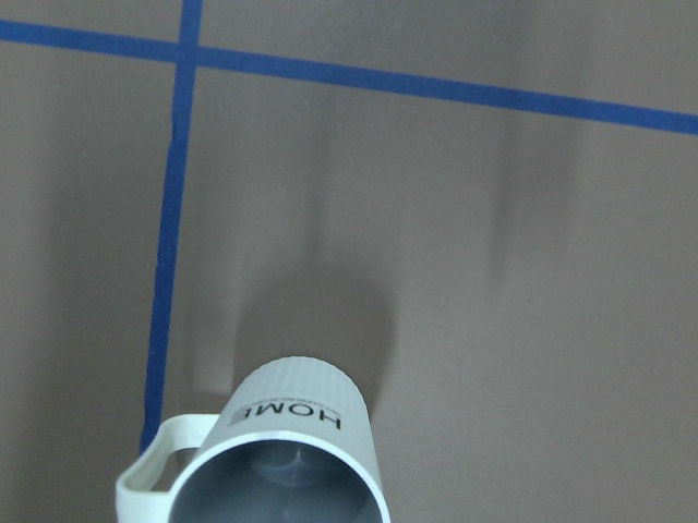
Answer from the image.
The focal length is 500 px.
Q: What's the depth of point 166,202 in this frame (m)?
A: 0.264
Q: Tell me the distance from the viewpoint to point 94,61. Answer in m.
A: 0.255
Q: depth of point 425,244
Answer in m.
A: 0.268
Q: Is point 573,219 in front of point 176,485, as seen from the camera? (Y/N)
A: N
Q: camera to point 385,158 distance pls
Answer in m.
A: 0.262
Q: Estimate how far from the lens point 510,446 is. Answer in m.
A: 0.282
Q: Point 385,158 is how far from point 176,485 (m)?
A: 0.176
